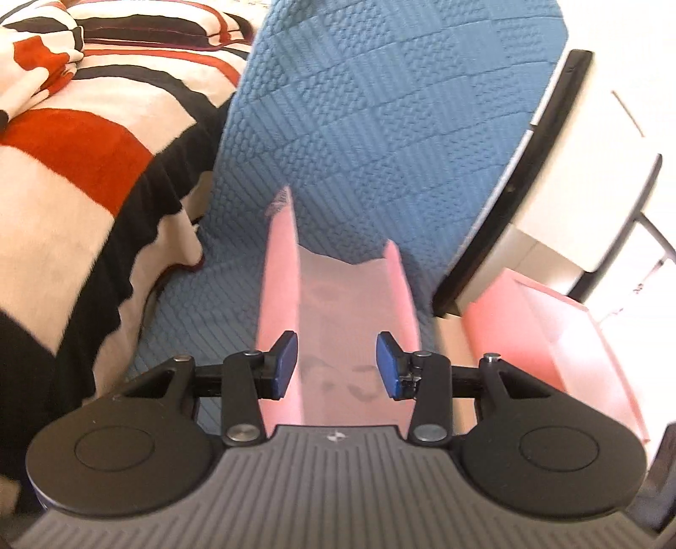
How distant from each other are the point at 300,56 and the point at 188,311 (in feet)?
1.081

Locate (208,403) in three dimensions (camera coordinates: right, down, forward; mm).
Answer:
(-123, 136, 270)

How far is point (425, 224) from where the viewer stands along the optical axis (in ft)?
1.508

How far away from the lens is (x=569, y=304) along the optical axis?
49.4cm

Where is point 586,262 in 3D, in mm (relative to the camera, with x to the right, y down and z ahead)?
(531, -6, 502)

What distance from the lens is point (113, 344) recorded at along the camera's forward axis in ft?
0.762

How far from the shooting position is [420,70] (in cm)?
33.4

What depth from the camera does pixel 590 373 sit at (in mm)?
467

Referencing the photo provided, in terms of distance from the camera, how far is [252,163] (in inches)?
15.86

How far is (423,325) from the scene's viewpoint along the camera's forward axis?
48.3 centimetres

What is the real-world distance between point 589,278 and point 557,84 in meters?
0.445

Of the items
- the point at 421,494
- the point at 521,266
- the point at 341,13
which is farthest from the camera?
the point at 521,266

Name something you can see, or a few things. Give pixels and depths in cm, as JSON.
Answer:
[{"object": "blue mat", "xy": [380, 139], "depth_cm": 39.2}]

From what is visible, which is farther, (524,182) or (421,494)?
(524,182)

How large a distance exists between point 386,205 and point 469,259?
175 mm

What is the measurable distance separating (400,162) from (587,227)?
0.397 m

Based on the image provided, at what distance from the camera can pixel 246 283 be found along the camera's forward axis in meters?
0.403

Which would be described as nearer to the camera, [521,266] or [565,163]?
[565,163]
